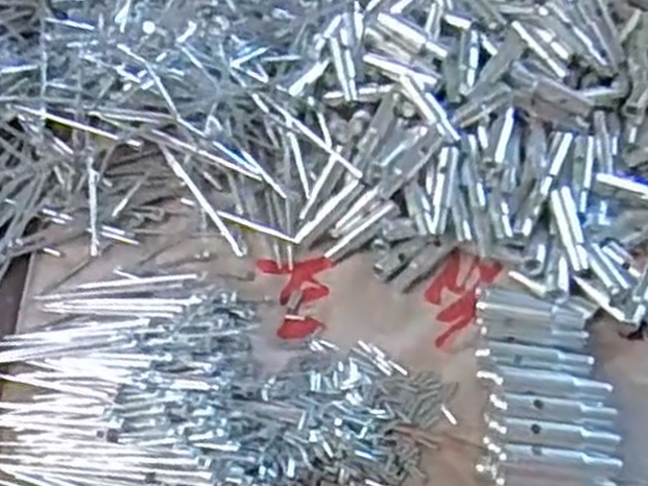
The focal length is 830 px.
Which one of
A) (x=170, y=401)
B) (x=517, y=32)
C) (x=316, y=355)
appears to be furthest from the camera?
(x=517, y=32)

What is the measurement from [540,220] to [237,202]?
7.00 inches

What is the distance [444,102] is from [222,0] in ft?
0.544

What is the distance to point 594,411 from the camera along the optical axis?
382 mm

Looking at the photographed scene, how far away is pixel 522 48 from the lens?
0.524 meters

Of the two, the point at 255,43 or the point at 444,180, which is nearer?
the point at 444,180

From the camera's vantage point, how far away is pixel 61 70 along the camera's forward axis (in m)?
0.526

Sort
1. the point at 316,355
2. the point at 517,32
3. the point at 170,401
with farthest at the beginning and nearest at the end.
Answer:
the point at 517,32
the point at 316,355
the point at 170,401

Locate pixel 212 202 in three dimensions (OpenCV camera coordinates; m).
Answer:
(-0.069, -0.024, 0.504)

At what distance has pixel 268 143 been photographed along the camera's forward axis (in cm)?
52.7

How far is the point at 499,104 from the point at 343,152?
9.5 centimetres

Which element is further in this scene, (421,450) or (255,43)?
(255,43)

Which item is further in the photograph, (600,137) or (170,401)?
(600,137)

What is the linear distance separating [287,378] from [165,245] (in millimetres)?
115

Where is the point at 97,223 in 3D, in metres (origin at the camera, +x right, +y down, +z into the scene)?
(-0.138, -0.011, 0.493)

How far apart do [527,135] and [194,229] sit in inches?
8.12

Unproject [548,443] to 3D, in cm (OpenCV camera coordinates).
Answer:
(9.8, 9.0, 37.1)

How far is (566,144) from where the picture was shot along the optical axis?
1.659 feet

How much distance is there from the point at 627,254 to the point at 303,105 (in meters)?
0.207

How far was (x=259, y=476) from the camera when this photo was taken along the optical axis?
0.400 meters

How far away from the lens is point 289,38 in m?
0.538

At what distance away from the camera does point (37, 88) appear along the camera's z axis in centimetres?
52.9

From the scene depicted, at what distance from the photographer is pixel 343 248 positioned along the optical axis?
0.492 metres
